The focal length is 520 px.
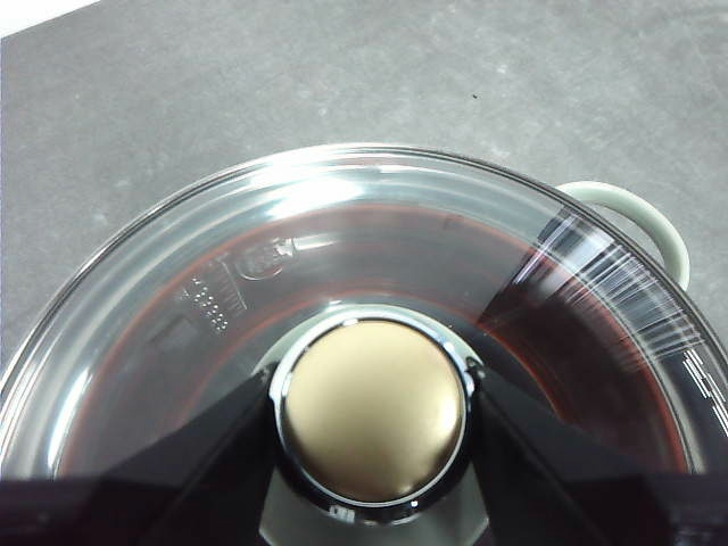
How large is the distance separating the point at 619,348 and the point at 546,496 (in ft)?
0.415

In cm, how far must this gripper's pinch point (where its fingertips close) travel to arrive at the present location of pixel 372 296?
7.5

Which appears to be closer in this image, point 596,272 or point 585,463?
point 585,463

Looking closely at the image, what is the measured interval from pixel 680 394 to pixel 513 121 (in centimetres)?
28.6

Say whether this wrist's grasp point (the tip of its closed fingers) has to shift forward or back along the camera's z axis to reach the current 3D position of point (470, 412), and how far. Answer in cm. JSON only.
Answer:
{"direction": "back", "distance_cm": 1.8}

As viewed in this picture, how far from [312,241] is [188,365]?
6.5 cm

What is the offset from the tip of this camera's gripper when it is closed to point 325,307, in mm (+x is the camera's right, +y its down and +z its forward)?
(-18, -13, 70)

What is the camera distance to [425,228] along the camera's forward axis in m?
0.202

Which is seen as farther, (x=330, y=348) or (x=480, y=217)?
(x=480, y=217)

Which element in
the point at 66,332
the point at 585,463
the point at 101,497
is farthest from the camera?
the point at 66,332

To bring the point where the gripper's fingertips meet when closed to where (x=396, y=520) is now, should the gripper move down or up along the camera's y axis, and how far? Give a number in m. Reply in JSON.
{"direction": "down", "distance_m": 0.022}

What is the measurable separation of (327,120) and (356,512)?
1.160ft

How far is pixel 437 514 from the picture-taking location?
0.371ft

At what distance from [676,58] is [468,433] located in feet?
1.556

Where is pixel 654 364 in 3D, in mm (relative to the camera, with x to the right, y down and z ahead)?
(101, 33, 186)

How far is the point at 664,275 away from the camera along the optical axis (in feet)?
0.618

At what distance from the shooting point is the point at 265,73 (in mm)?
432

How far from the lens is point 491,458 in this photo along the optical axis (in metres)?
0.105

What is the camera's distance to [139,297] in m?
0.179

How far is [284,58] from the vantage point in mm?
441

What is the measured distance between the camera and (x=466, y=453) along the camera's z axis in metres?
0.110

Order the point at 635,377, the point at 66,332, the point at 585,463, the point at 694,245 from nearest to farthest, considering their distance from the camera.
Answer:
1. the point at 585,463
2. the point at 66,332
3. the point at 635,377
4. the point at 694,245

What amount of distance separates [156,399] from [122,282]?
0.141 feet

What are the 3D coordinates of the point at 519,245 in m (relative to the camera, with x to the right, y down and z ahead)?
(0.057, -0.011, 0.200)

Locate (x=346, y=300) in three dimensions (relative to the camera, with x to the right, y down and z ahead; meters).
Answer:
(-0.010, 0.011, 0.204)

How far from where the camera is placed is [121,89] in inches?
16.67

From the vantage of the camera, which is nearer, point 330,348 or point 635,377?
point 330,348
